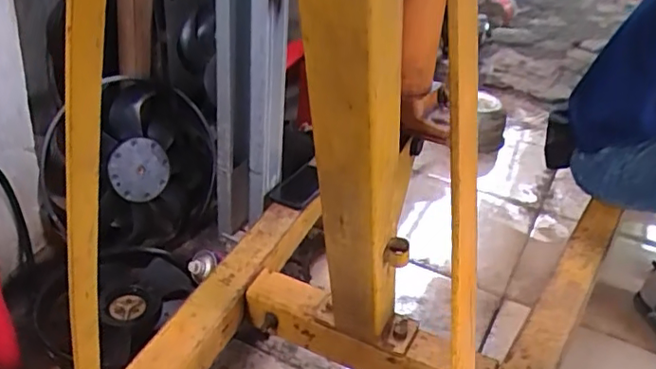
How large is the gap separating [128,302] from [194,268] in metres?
0.12

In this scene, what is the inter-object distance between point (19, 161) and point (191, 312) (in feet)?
1.20

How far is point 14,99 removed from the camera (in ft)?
2.85

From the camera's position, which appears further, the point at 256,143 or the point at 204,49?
the point at 204,49

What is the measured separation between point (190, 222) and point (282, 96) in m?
0.35

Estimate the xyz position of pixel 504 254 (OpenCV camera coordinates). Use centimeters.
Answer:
(38.1, 15.0, 126.2)

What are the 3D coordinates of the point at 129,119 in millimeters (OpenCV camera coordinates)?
(-356, -116, 1048)

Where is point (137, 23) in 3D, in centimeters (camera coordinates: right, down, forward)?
(-34.2, -29.1, 105.4)

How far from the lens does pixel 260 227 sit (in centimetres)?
101.8

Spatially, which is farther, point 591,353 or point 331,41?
point 591,353

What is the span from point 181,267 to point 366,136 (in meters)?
0.64

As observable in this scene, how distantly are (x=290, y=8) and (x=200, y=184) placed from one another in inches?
19.25

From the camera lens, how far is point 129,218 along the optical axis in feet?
3.57

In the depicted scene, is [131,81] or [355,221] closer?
[355,221]

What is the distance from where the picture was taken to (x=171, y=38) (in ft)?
3.65

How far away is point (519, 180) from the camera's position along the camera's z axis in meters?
1.55

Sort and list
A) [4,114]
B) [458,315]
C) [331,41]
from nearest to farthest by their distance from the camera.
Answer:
[458,315], [331,41], [4,114]

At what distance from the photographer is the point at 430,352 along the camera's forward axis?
83.6 cm

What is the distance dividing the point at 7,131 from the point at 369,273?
0.59m

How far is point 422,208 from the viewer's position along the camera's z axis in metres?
1.45

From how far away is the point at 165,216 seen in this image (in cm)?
115.8

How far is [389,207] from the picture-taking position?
2.105 feet

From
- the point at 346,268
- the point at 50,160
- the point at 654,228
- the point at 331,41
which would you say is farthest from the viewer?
the point at 654,228
